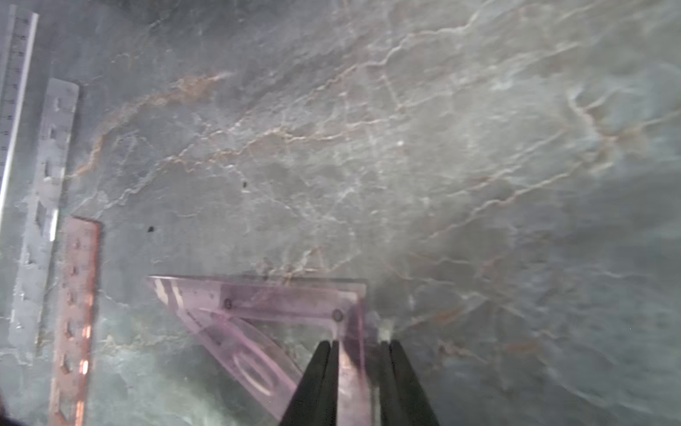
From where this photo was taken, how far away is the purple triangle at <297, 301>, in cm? 11.6 centimetres.
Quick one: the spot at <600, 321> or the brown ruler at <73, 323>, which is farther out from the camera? Farther: the brown ruler at <73, 323>
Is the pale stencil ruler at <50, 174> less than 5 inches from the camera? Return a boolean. false
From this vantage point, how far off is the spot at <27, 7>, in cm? It's 20.0 centimetres away.
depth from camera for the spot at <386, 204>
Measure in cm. It's 10.1 centimetres away.
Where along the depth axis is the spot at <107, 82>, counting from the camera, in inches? Roughly 6.5 inches.
